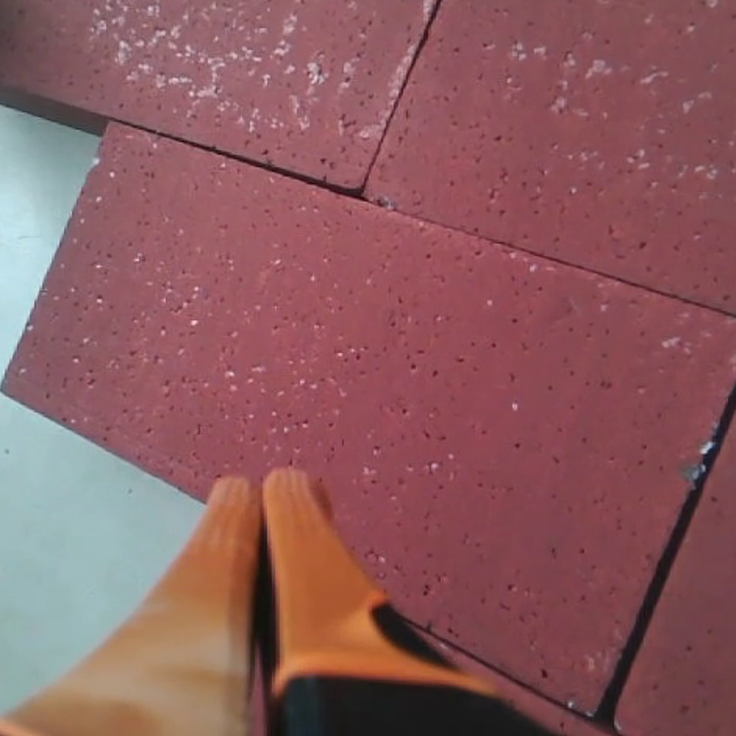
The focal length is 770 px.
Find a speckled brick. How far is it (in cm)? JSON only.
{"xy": [502, 411], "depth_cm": 24.0}
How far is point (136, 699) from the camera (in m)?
0.063
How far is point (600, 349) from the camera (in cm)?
23.2
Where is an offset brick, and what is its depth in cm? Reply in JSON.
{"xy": [283, 75], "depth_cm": 29.1}
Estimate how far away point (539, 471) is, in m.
0.233
